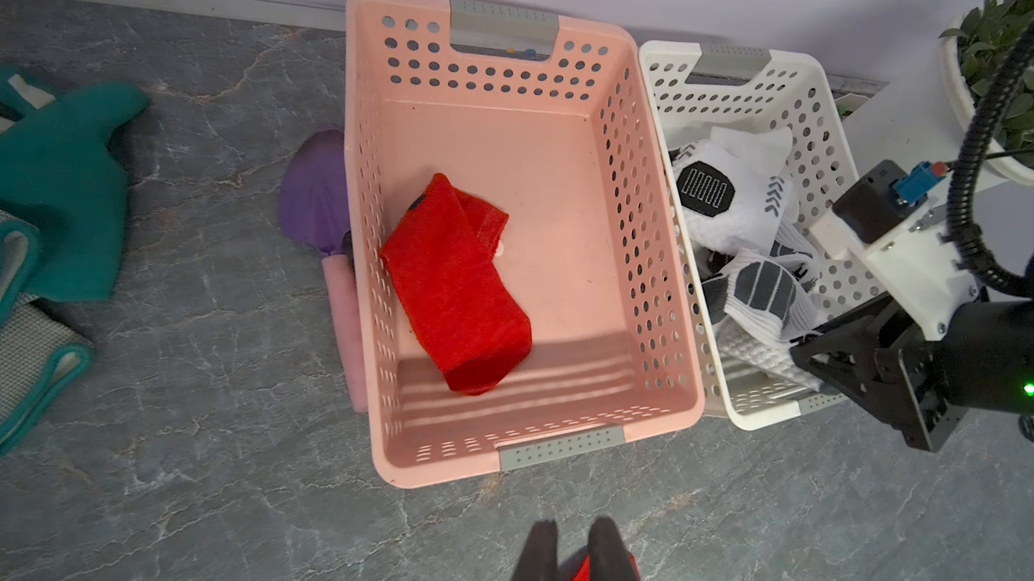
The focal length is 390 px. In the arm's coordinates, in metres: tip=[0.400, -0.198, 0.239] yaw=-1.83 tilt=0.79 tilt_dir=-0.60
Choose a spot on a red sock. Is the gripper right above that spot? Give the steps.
Red sock: at (469, 323)
Spot straight below the gripper: (487, 480)
Offset right in the picture ≈ -0.010 m
Offset up in the picture ≈ 0.100 m
Picture right, in the arm's axes = (cos(yaw), sin(yaw)) = (cos(-1.83), sin(-1.83)) = (-0.256, -0.967)
Picture up, in the arm's axes = (-sin(yaw), cos(yaw)) = (0.967, -0.256)
Move = offset right × picture right + offset up × picture up = -0.010 × (-0.256, -0.967) + 0.100 × (0.967, -0.256) = (0.099, -0.016) m
Goal = tip + move = (0.400, -0.198) + (0.099, -0.016) = (0.499, -0.214) m
Length of the move = √(0.099² + (-0.016)²) = 0.100 m
Lined up (within 0.02 m)? 0.100 ≥ 0.02, so no
